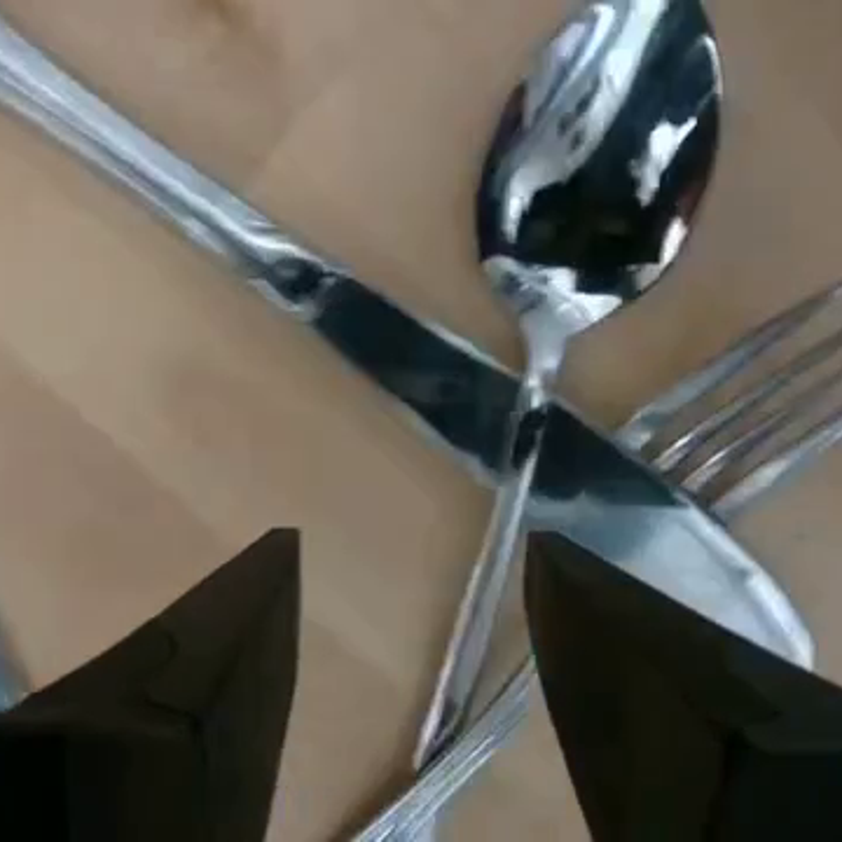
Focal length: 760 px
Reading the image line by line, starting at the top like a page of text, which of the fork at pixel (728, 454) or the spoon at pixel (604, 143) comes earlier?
the spoon

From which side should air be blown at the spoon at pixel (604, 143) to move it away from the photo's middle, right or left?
left

